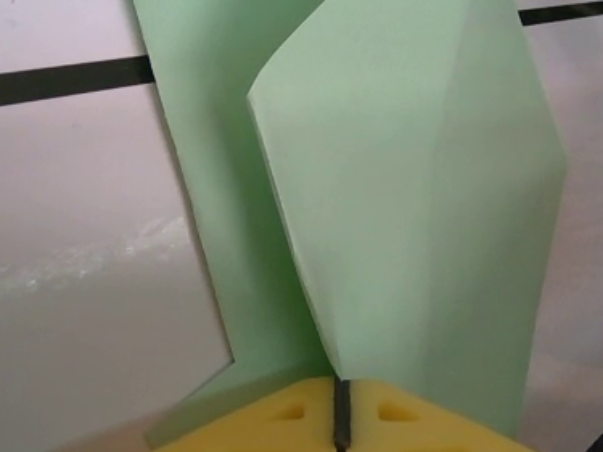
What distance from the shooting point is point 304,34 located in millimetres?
102

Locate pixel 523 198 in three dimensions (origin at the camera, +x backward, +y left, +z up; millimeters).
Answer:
(-134, -48, 6)

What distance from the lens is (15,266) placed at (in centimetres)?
7.8

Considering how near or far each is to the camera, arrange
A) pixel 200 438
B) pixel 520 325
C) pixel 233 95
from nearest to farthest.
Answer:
pixel 200 438 → pixel 233 95 → pixel 520 325

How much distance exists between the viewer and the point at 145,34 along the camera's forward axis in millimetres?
90

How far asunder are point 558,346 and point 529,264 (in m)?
0.022

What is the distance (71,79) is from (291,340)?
49mm

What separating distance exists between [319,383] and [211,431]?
1.9 cm

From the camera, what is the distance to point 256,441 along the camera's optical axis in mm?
75

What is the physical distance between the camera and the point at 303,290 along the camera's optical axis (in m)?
0.099

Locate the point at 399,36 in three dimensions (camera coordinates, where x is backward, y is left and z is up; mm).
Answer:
(-115, -18, 35)

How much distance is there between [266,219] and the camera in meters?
0.099

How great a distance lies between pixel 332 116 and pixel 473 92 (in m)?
0.040

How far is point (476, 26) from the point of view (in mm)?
131

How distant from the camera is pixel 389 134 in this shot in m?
0.111

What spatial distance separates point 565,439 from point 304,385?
7.9cm

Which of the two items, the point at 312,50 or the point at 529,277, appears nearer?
the point at 312,50

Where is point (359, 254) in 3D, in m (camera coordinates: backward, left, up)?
(-0.104, -0.010, -0.005)

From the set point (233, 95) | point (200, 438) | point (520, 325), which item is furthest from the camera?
point (520, 325)

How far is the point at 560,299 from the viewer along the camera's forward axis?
0.143 meters

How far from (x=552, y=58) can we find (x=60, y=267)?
0.125 m

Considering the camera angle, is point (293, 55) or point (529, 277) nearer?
point (293, 55)

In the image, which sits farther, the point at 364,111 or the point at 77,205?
the point at 364,111
